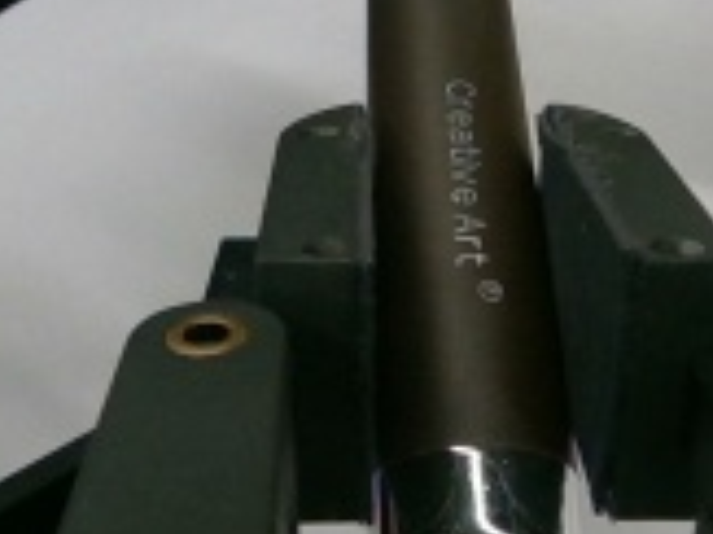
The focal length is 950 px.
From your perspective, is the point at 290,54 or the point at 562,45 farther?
the point at 290,54

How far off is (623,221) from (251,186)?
21.6 cm

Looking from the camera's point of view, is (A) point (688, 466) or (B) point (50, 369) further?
(B) point (50, 369)

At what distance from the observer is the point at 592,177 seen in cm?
8.1

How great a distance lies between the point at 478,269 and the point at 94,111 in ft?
0.931

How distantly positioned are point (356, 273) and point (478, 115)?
0.096 ft

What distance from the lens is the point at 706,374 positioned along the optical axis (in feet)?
0.237

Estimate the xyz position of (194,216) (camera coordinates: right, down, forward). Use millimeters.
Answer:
(-47, -15, 280)

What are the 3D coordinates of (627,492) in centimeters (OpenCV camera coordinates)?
(2.2, 1.8, 7.8)

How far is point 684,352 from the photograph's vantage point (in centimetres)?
7.3

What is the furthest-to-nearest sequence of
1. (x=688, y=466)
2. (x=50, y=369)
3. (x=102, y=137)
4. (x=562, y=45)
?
(x=102, y=137) > (x=562, y=45) > (x=50, y=369) > (x=688, y=466)

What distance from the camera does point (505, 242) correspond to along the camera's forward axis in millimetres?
86

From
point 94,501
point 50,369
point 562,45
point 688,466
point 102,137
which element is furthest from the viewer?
point 102,137

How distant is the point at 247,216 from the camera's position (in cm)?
27.4

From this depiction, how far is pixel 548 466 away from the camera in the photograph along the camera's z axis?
78 millimetres

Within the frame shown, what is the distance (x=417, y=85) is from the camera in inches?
3.64

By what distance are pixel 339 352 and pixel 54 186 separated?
259 mm

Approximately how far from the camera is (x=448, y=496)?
0.076 metres

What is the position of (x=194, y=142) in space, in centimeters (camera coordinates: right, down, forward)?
(-5.2, -4.1, 31.1)

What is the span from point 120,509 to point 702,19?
27.8 centimetres

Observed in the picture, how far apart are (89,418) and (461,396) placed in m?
0.172

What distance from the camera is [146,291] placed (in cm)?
26.2
